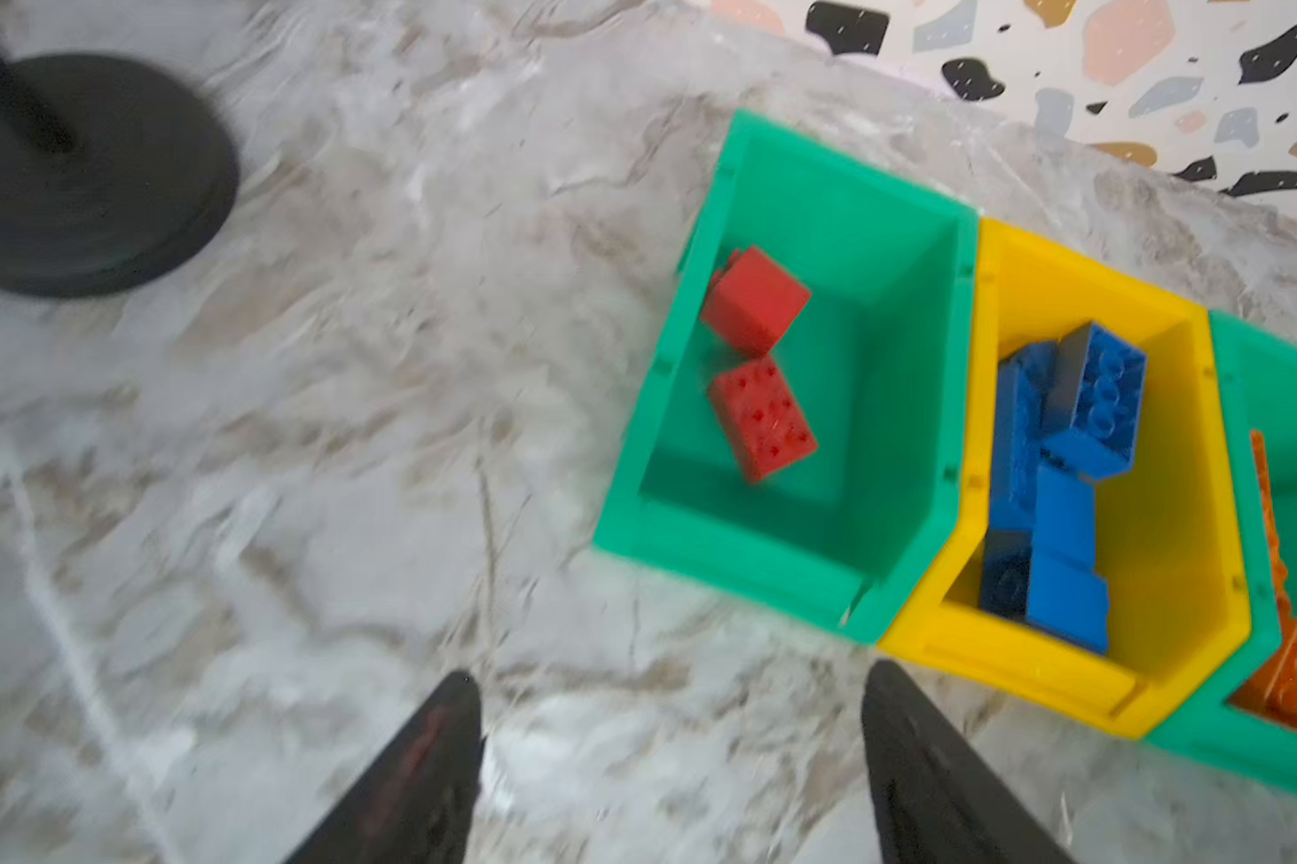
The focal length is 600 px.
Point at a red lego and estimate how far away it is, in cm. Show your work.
Position in the image: (761, 417)
Edge pixels: (734, 368), (785, 466)
Apparent size = sqrt((785 - 734)^2 + (466 - 368)^2) = 110 px
Physical size ≈ 4.8 cm
Distance from the camera = focal length * physical size / apparent size = 600 * 4.8 / 110 = 26.2 cm
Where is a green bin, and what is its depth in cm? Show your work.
Position in the image: (879, 465)
Edge pixels: (744, 595), (896, 178)
Apparent size = sqrt((896 - 744)^2 + (595 - 178)^2) = 444 px
Physical size ≈ 18.2 cm
Distance from the camera = focal length * physical size / apparent size = 600 * 18.2 / 444 = 24.6 cm
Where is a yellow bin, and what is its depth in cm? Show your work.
Position in the image: (1169, 553)
Edge pixels: (1048, 706), (1149, 286)
Apparent size = sqrt((1149 - 1048)^2 + (706 - 286)^2) = 432 px
Physical size ≈ 18.3 cm
Distance from the camera = focal length * physical size / apparent size = 600 * 18.3 / 432 = 25.4 cm
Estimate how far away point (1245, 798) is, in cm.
28.3
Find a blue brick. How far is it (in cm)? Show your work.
Position in the image: (1092, 410)
Edge pixels: (1082, 474), (1103, 329)
Apparent size = sqrt((1103 - 1082)^2 + (474 - 329)^2) = 147 px
Physical size ≈ 7.1 cm
Distance from the camera = focal length * physical size / apparent size = 600 * 7.1 / 147 = 29.0 cm
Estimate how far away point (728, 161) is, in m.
0.253
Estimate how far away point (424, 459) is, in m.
0.257
